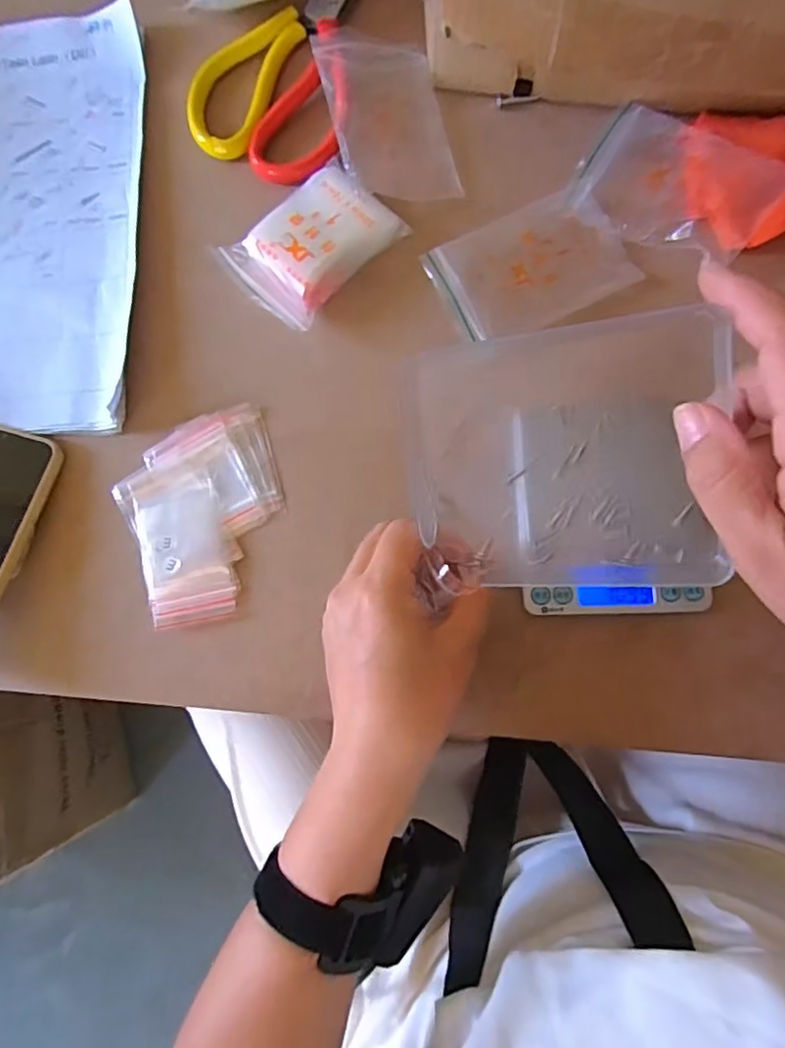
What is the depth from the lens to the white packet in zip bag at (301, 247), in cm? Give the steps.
Edge pixels: (252, 298), (365, 190)
Real span across the view ~ 10.0 cm
Span in the image = sqrt((365 - 252)**2 + (298 - 190)**2) = 156 px
Focal length ~ 590 px
Distance from the camera = focal length * real span / span in the image = 590 * 10.0 / 156 = 37.8 cm
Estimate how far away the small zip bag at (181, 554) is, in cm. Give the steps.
Edge pixels: (170, 484), (198, 624)
Real span across the view ~ 8.9 cm
Span in the image = sqrt((198 - 170)**2 + (624 - 484)**2) = 143 px
Distance from the camera = focal length * real span / span in the image = 590 * 8.9 / 143 = 36.7 cm
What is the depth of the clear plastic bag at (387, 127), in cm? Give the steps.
Edge pixels: (364, 38), (410, 201)
Real span across the view ~ 11.3 cm
Span in the image = sqrt((410 - 364)**2 + (201 - 38)**2) = 169 px
Distance from the camera = focal length * real span / span in the image = 590 * 11.3 / 169 = 39.4 cm
